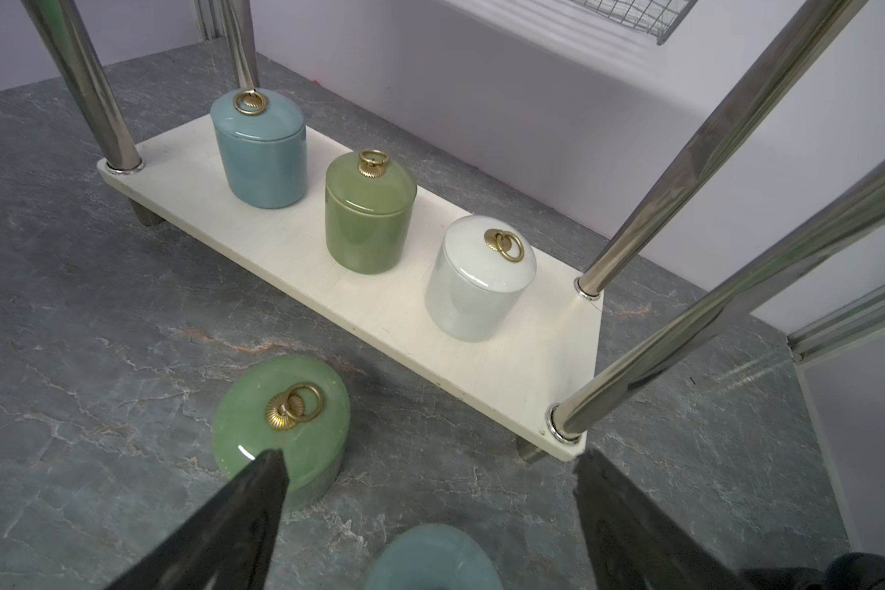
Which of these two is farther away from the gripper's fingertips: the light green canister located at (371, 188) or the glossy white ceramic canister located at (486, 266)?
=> The light green canister
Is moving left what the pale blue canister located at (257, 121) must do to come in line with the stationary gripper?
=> No
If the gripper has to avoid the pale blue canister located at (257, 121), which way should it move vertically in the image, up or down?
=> Down
